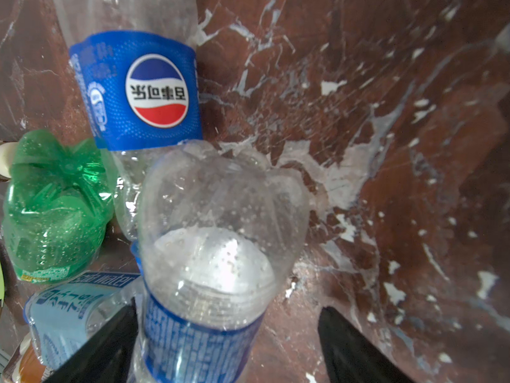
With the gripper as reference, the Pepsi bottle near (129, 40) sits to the left.
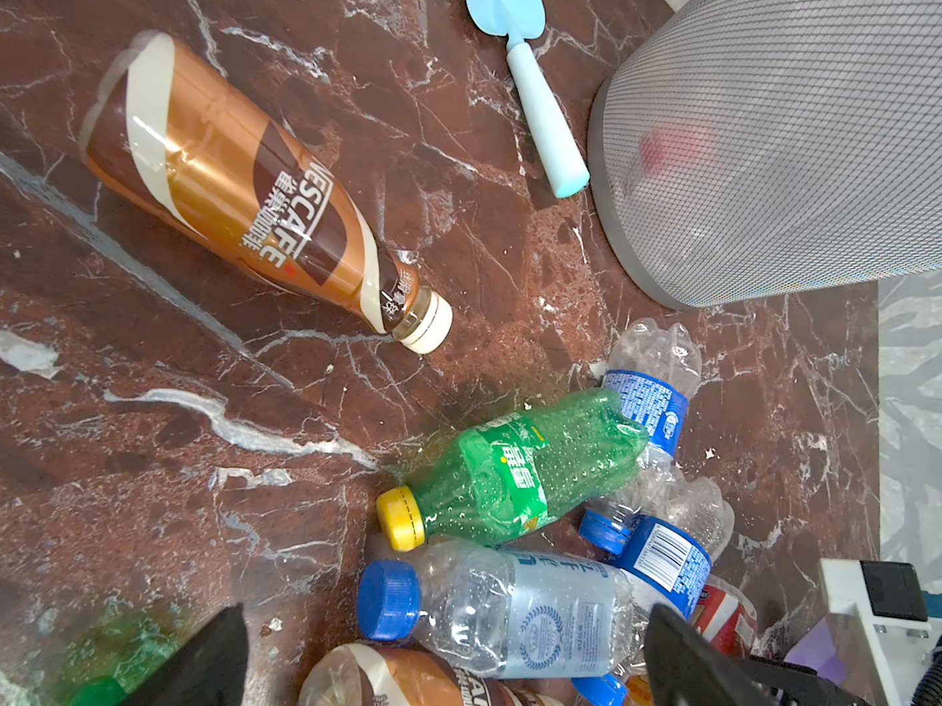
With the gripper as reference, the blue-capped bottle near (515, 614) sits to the right.
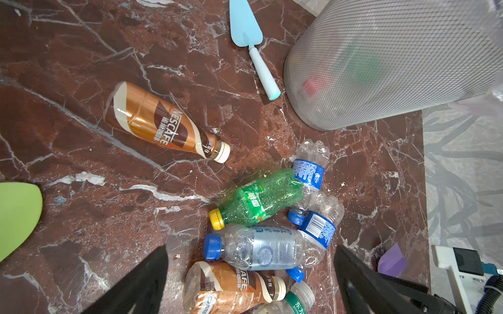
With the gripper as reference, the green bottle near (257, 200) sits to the right.
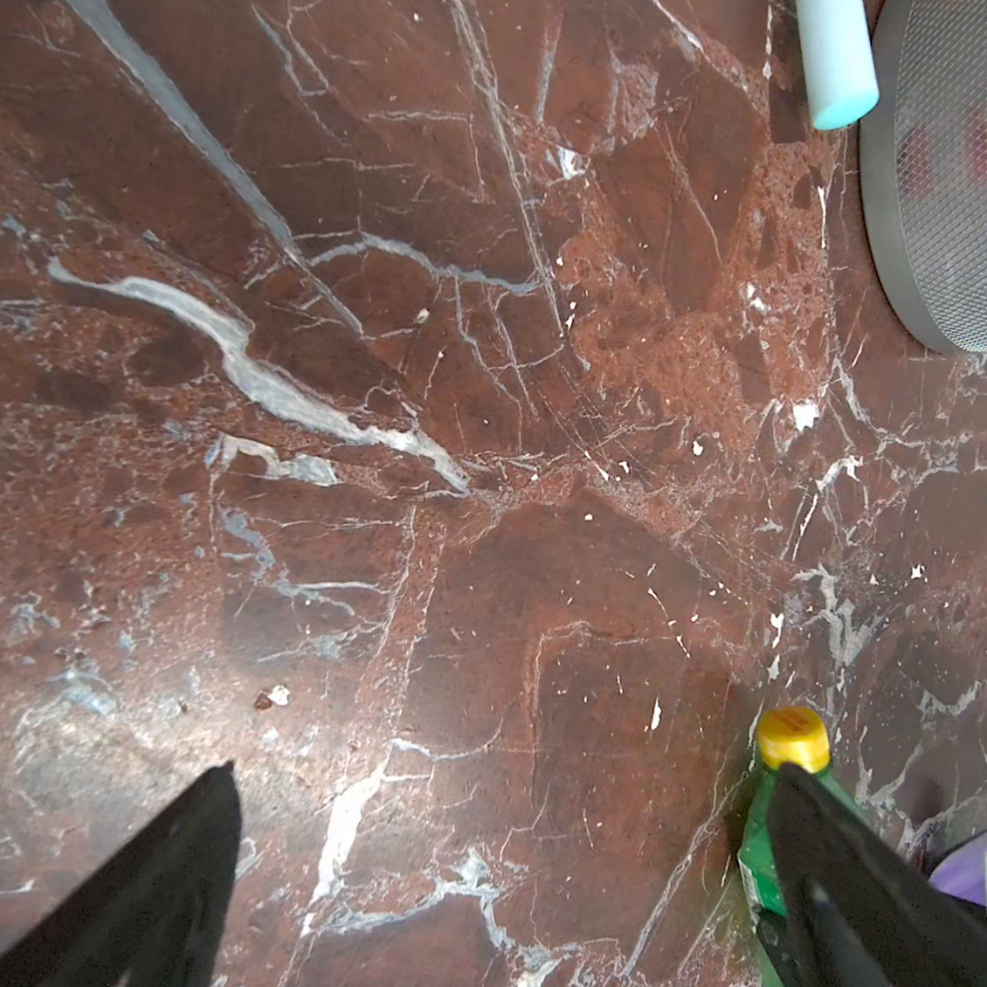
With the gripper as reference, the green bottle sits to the right.
